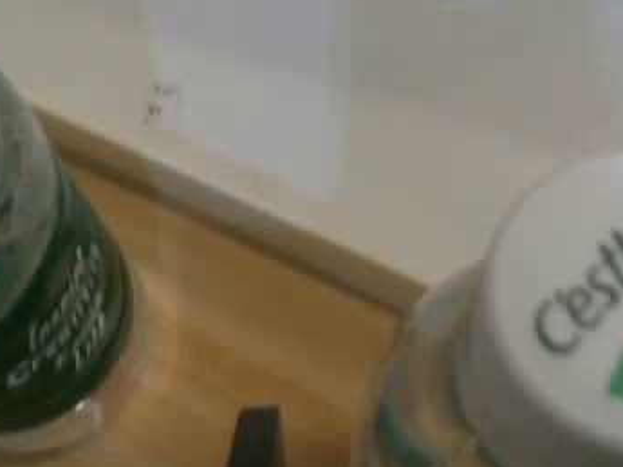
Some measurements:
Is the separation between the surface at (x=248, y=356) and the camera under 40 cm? yes
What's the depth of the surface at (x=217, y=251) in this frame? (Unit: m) 0.313 m or so.
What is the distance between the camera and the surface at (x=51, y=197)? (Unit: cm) About 22.1 cm.
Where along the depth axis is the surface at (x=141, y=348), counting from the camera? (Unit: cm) Close to 30.2 cm.
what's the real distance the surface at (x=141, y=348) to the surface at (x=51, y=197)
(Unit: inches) I get 3.6 in.
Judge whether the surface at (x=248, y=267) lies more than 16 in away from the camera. no
